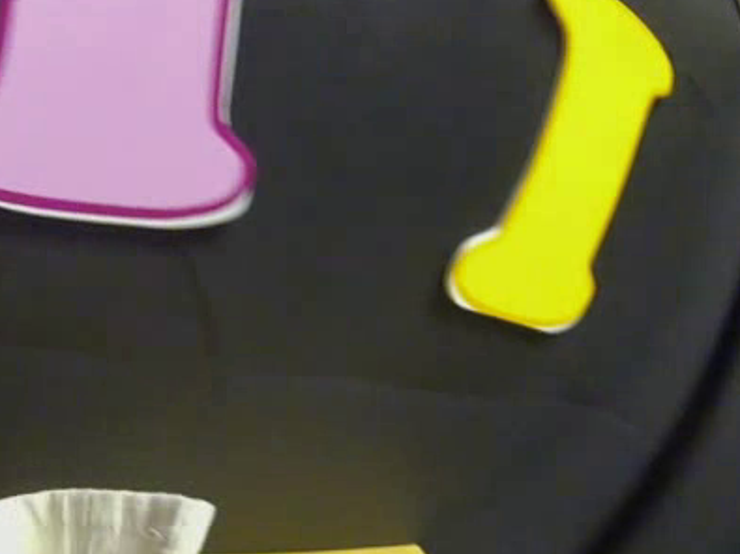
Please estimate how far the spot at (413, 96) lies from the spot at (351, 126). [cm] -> approx. 4.2 centimeters
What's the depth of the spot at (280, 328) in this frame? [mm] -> approx. 320 millimeters
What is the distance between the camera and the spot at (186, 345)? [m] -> approx. 0.296 meters
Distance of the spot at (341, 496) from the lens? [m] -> approx. 0.426 meters
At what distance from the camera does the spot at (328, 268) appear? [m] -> approx. 0.318 meters
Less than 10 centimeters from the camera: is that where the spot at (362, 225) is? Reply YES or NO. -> NO
